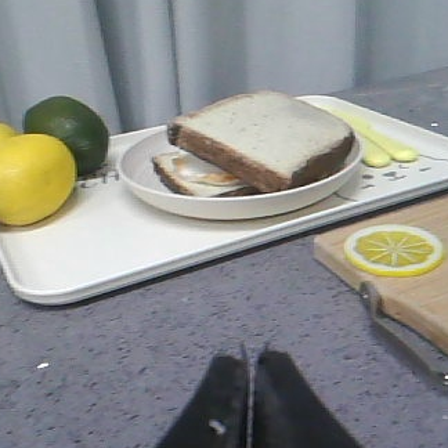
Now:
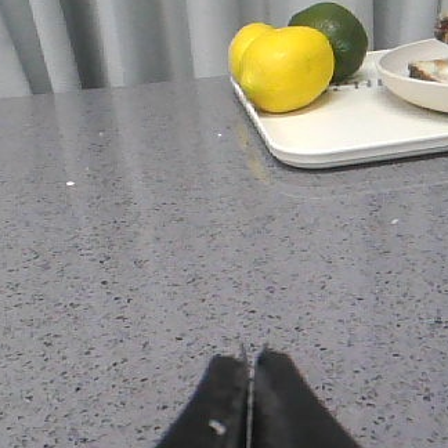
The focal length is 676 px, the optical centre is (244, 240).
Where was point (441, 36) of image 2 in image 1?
[174, 141]
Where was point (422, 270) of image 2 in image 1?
hidden
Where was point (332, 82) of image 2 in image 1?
[79, 178]
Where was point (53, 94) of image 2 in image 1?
out of view
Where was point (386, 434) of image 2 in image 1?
out of view
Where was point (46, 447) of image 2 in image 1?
out of view
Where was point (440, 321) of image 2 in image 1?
out of view
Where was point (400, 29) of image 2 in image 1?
[144, 106]
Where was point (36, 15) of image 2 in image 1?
out of view
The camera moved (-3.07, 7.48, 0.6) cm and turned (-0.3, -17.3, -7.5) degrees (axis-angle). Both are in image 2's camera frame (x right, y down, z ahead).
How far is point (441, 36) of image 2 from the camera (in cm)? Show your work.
In image 1: (174, 141)
Lens distortion: small
Without the rotation = (174, 141) rotated by (0.3, 17.3, 7.5) degrees = (394, 141)
Parallax in y = 141 - 36 = 105 px
Pixels from centre = 141 - 240 = -99 px
Depth = (focal length * move down - pixels from centre * move ahead) / parallax = (676 * 7.48 - (-99) * 0.6) / 105 = (5056.48 - (-59.4)) / 105 = 5115.88 / 105 = 48.7 cm
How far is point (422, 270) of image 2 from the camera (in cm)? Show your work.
In image 1: hidden, so can't triangulate
Depth ~ 29.7 cm
